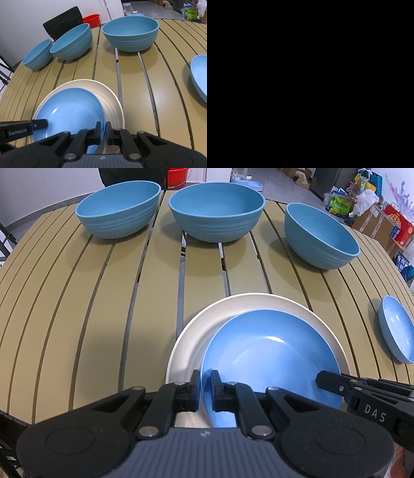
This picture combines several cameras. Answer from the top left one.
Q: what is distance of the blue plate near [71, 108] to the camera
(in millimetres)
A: 178 millimetres.
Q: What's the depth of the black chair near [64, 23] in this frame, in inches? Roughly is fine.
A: 33 inches.
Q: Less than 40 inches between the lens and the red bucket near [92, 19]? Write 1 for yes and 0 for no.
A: 0
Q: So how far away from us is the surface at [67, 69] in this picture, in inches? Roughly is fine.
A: 12 inches.
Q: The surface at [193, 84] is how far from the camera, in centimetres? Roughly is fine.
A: 15 centimetres.
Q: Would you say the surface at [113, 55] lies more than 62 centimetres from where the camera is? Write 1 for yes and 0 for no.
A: 0
